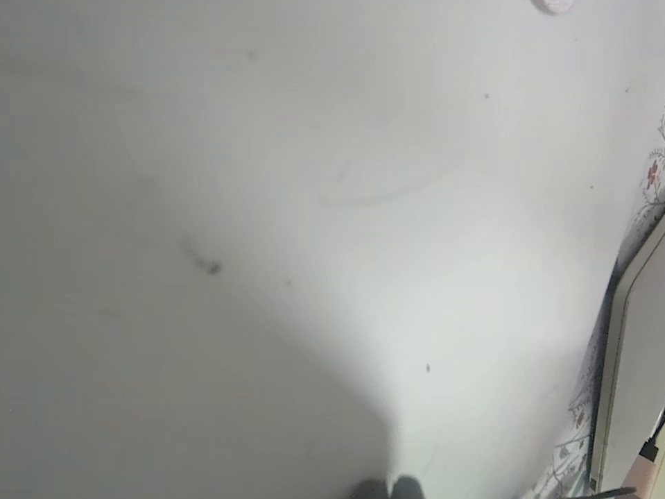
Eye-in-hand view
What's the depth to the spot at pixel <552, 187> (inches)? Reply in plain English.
The z-distance from the camera to the spot at pixel <552, 187> is 4.6 inches.
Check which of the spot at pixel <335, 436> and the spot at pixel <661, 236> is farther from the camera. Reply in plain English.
Of the pair the spot at pixel <335, 436> and the spot at pixel <661, 236>, the one farther out is the spot at pixel <661, 236>.
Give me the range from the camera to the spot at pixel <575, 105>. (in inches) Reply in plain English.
In camera coordinates, the spot at pixel <575, 105> has a depth of 4.5 inches.
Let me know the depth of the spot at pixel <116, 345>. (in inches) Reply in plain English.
Seen from the camera, the spot at pixel <116, 345> lies at a depth of 2.2 inches.
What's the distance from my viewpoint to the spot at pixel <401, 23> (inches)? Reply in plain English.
The spot at pixel <401, 23> has a depth from the camera of 2.8 inches.
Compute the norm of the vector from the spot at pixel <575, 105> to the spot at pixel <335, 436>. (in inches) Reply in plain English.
The distance from the spot at pixel <575, 105> to the spot at pixel <335, 436> is 3.8 inches.
